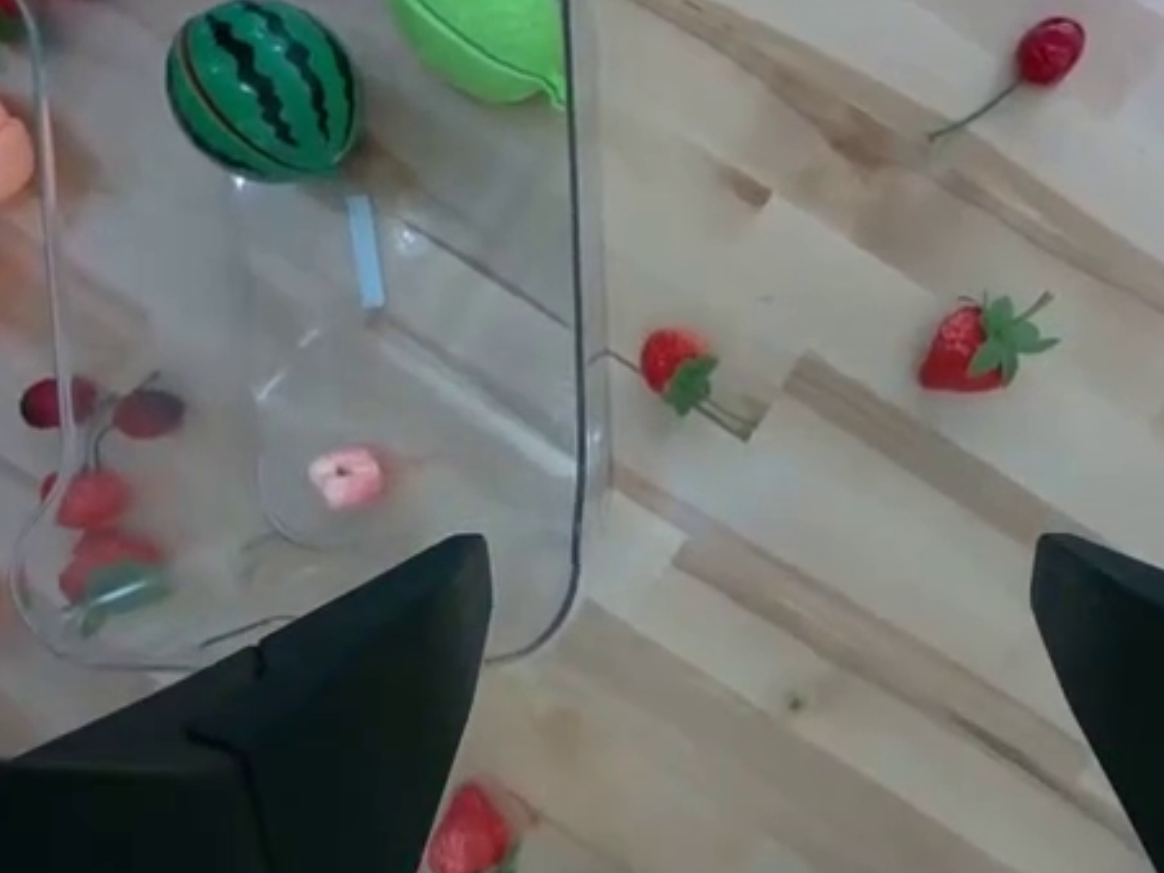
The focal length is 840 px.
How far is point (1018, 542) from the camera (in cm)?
32.6
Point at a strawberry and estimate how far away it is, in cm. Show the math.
Location: (987, 336)
Edges: (985, 300), (990, 390)
Size in pixels = √((990 - 985)² + (390 - 300)²) = 90 px
True size ≈ 3.3 cm
Depth = focal length · true size / size in pixels = 840 · 3.3 / 90 = 30.8 cm
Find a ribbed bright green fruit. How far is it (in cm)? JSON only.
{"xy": [261, 78], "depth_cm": 27.5}
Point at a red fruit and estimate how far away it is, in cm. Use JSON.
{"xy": [467, 853], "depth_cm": 32.0}
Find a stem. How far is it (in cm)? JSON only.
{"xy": [1010, 86], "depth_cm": 31.6}
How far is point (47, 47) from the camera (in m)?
0.338
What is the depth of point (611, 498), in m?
0.336
